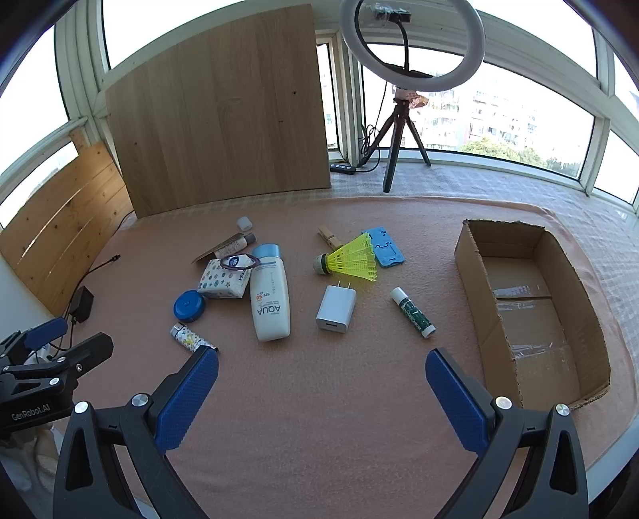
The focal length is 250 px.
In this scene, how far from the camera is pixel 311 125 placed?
400mm

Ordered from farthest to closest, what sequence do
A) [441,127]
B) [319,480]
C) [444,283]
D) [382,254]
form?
[441,127] → [382,254] → [444,283] → [319,480]

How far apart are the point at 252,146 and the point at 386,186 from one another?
0.279 metres

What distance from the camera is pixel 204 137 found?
415 mm

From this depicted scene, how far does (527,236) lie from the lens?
0.885 feet

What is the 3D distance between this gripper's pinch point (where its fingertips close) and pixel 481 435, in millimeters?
92

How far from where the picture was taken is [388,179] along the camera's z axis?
441mm

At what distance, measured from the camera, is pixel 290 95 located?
1.192 feet

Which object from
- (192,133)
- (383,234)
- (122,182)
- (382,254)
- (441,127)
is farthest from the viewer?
(122,182)

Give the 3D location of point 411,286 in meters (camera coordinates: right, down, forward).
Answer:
(0.115, 0.011, 0.297)

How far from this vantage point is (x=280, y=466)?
0.178 metres

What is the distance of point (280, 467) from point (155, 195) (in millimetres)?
630

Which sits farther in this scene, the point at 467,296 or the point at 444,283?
the point at 444,283

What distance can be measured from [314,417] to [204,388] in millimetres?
155

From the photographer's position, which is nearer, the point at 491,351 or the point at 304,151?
the point at 491,351

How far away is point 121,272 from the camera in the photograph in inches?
15.63

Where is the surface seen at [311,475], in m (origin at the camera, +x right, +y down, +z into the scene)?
(-0.008, 0.180, 0.170)

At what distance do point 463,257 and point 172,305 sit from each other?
415mm

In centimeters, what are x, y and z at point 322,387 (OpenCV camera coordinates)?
(0.2, 11.1, 22.9)

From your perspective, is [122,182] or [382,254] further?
[122,182]

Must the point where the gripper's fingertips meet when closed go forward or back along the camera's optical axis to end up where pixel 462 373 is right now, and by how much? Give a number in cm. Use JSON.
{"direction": "back", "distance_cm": 5.2}

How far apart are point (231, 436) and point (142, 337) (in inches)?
8.19

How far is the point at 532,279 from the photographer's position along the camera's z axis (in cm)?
26.5

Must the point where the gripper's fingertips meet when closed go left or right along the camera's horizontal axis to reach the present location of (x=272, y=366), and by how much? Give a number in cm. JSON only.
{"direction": "left", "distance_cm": 5.2}

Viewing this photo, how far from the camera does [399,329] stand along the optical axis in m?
0.261

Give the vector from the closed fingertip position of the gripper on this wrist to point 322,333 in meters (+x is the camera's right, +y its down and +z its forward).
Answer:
(0.000, 0.027, 0.141)

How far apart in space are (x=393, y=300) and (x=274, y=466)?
22.6 cm
